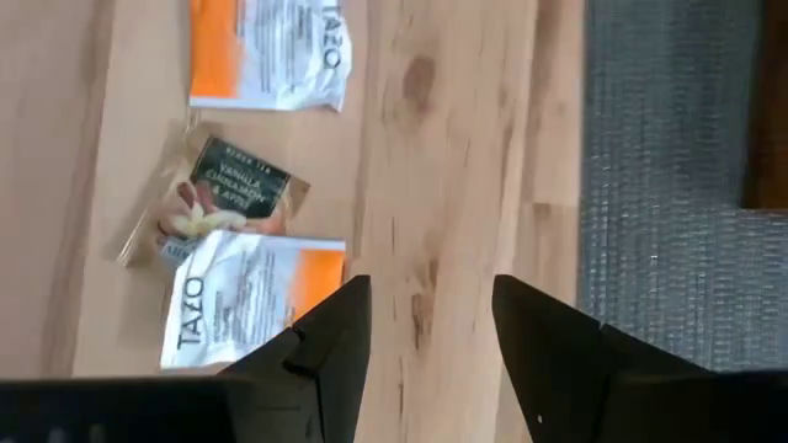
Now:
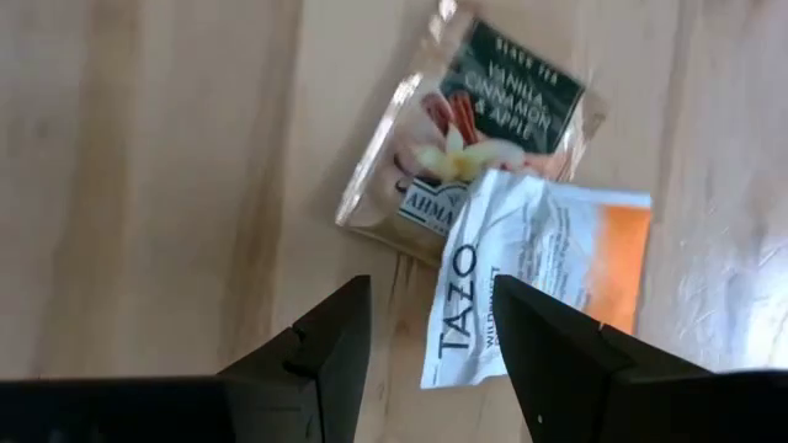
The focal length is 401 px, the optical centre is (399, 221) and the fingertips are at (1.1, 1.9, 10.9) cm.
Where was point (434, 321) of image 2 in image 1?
[171, 325]
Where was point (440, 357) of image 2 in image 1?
[178, 348]
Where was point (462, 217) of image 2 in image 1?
[190, 260]
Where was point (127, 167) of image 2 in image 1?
out of view
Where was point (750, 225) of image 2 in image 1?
[426, 260]
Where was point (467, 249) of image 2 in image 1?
[194, 280]
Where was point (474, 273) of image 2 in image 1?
[202, 295]
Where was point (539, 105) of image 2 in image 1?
[257, 187]
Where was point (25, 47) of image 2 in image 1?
out of view
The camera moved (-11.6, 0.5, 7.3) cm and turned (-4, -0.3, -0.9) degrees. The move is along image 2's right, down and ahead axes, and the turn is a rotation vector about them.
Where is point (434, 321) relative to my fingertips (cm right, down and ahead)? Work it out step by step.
In image 1: (171, 325)
Lens distortion: small
With the camera's turn undone = (171, 325) rotated by (4, 0.3, 0.9) degrees = (176, 292)
Shift in x = 176 - 434 = -258 px
Pixels from centre = 176 - 399 = -223 px
Depth = (focal length × move right - pixels from centre × move ahead) / shift = (401 × (-11.6) - (-223) × 7.3) / (-258) = (-4651.6 - (-1627.9)) / (-258) = -3023.7 / (-258) = 11.7 cm
Right of the camera = (x - centre x) × depth / focal length = (434 - 399) × 11.7 / 401 = 1.0 cm
Down from the camera = (y - centre y) × depth / focal length = (321 - 221) × 11.7 / 401 = 2.9 cm
Offset = (right, down, depth) - fingertips = (1.0, 2.9, 11.7) - (1.1, 1.9, 10.9) = (-0.1, 1.0, 0.8) cm
If I closed now, would that point be between the fingertips? maybe
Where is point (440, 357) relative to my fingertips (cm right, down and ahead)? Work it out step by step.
In image 1: (178, 348)
Lens distortion: small
With the camera's turn undone = (178, 348) rotated by (4, 0.3, 0.9) degrees = (183, 314)
Shift in x = 183 - 440 = -257 px
Pixels from centre = 183 - 399 = -216 px
Depth = (focal length × move right - pixels from centre × move ahead) / shift = (401 × (-11.6) - (-216) × 7.3) / (-257) = (-4651.6 - (-1576.8)) / (-257) = -3074.8 / (-257) = 12.0 cm
Right of the camera = (x - centre x) × depth / focal length = (440 - 399) × 12.0 / 401 = 1.2 cm
Down from the camera = (y - centre y) × depth / focal length = (357 - 221) × 12.0 / 401 = 4.1 cm
Offset = (right, down, depth) - fingertips = (1.2, 4.1, 12.0) - (1.1, 1.9, 10.9) = (0.1, 2.2, 1.1) cm
If I closed now, would that point be between the fingertips? no
